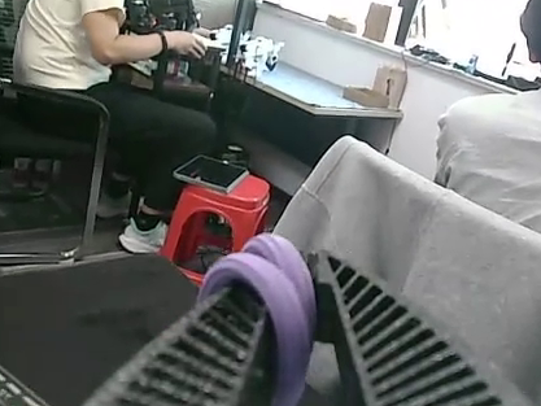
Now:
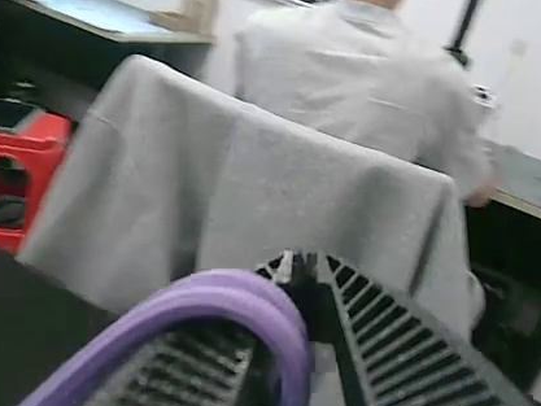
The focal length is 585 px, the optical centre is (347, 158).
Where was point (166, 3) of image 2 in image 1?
[360, 80]
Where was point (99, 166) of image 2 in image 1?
[305, 237]
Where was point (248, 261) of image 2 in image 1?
hidden
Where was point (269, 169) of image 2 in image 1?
[465, 259]
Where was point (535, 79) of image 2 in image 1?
out of view
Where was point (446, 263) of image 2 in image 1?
out of view
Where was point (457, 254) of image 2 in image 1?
out of view
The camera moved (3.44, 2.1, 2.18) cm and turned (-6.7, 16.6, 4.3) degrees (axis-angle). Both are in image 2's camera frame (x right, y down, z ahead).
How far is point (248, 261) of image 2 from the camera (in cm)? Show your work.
Match in image 1: hidden, so can't triangulate
Estimated depth ≈ 72.8 cm
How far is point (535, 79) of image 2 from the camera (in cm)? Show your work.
Match in image 1: out of view, so can't triangulate
Estimated depth ≈ 189.1 cm
